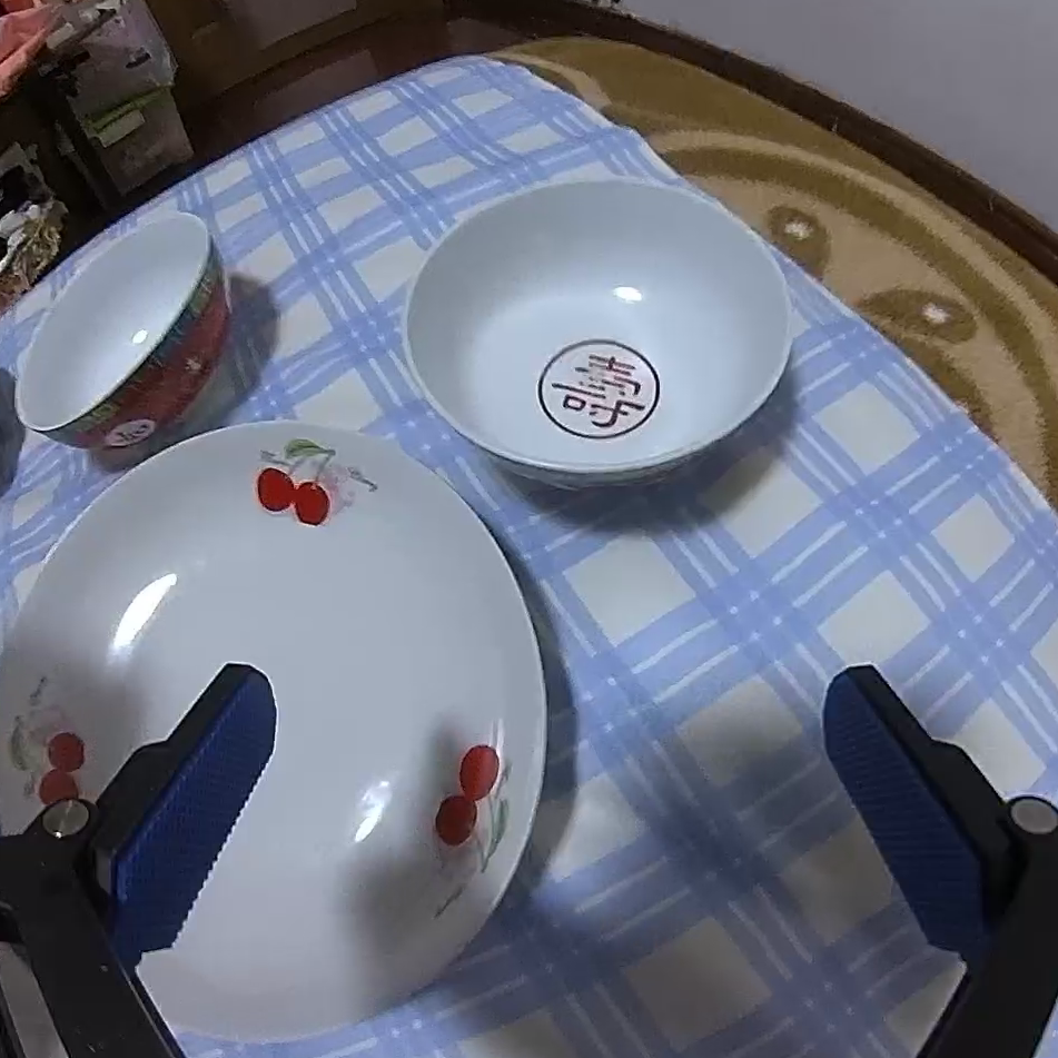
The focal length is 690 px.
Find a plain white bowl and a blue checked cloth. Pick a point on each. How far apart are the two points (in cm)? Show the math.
Plain white bowl: at (593, 329), depth ≈ 23.9 cm
Blue checked cloth: at (698, 987), depth ≈ 13.4 cm
Difference across the image ≈ 18.1 cm
Depth difference = 23.9 − 13.4 = 10.5 cm
Straight-line distance = √(difference across the image² + depth difference²) = √(18.1² + 10.5²) = 20.9 cm
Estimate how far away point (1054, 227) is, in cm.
77.6
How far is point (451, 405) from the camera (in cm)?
19.8
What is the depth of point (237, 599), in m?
0.21
